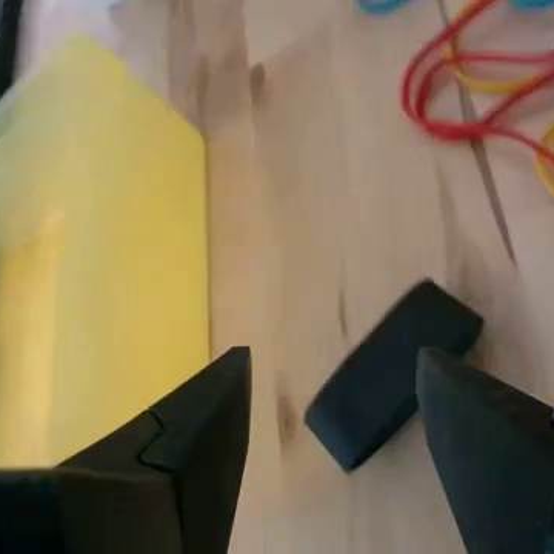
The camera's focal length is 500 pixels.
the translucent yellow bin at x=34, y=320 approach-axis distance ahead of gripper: 18.1 centimetres.
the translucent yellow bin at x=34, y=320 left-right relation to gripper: Left.
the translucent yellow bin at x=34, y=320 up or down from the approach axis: Down.
